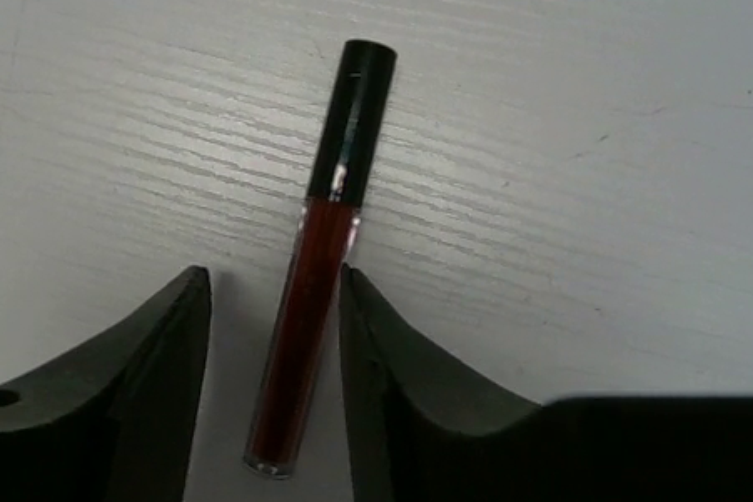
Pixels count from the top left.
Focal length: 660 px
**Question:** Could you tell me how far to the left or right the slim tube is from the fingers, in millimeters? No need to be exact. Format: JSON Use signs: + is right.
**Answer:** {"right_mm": 13}

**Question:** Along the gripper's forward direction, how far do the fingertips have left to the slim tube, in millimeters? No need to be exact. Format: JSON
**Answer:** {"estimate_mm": 13}

